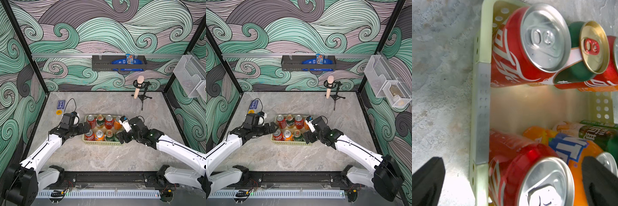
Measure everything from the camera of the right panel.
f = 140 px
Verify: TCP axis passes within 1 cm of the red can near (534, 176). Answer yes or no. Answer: No
